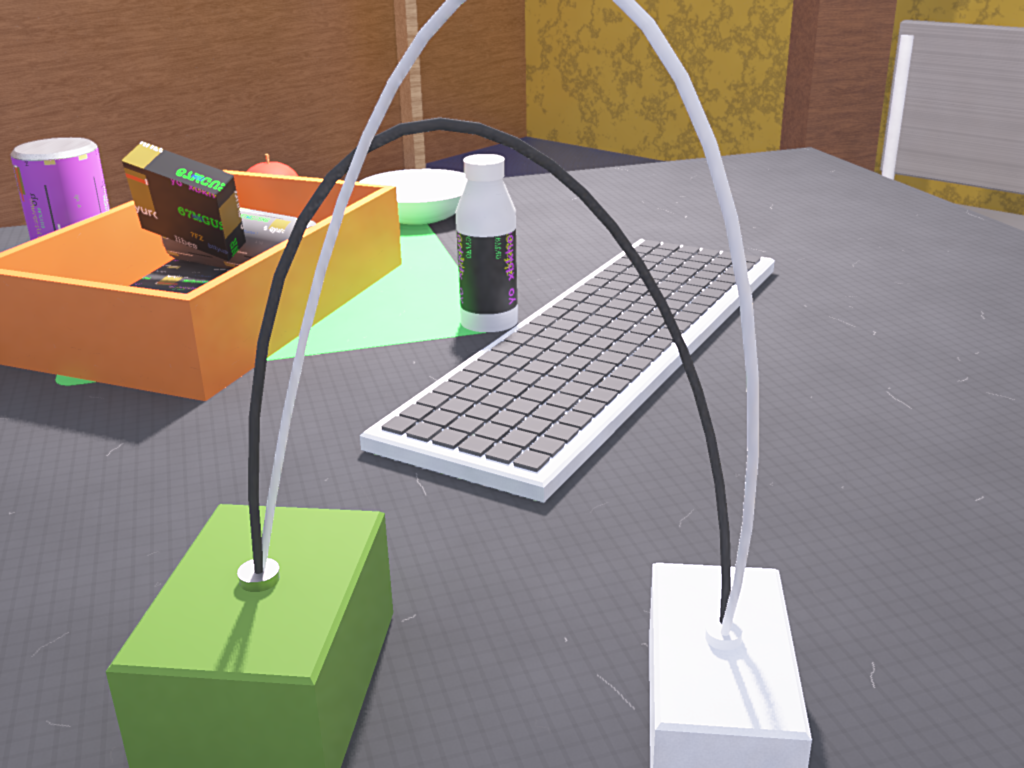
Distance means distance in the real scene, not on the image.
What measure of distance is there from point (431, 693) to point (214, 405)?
1.087ft

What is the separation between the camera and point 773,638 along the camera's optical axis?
41.5 cm

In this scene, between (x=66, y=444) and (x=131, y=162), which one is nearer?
(x=66, y=444)

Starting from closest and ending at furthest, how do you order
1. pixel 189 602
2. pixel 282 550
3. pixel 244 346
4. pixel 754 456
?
pixel 754 456 < pixel 189 602 < pixel 282 550 < pixel 244 346

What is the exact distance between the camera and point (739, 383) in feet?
2.384

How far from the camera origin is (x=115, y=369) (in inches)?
29.02

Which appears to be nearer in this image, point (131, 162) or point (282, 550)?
point (282, 550)

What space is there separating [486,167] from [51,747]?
0.492m

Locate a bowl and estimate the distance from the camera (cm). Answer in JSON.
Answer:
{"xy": [424, 190], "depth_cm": 114.4}

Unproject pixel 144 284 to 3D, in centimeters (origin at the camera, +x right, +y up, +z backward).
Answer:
(-30.4, 8.2, -85.5)

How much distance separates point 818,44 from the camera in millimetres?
2695

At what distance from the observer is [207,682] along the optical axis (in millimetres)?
380

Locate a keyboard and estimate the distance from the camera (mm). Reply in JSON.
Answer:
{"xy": [564, 374], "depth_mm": 706}

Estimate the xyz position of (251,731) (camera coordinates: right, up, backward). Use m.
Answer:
(-0.098, -0.131, -0.389)

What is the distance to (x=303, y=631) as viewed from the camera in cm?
39.9

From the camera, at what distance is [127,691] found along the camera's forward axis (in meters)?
0.387

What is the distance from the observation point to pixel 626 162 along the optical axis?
4.651 metres

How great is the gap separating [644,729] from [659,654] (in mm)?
45

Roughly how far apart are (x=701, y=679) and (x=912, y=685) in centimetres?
12.0
